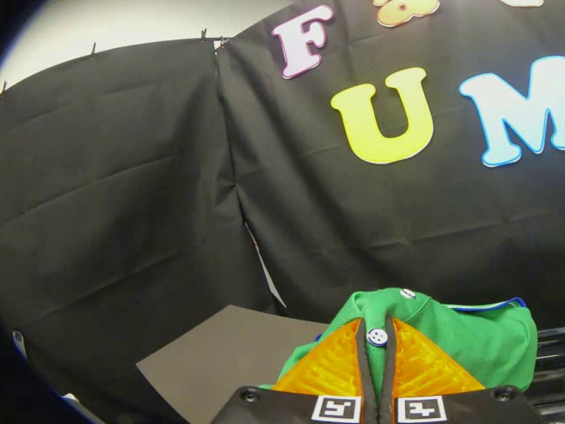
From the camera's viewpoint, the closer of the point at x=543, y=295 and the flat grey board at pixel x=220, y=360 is the flat grey board at pixel x=220, y=360.
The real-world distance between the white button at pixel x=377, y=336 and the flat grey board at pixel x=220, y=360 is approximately 405 mm.
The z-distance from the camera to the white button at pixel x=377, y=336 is 108 mm.
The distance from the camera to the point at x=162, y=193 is 937 mm.
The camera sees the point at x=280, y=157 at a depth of 1011 mm.
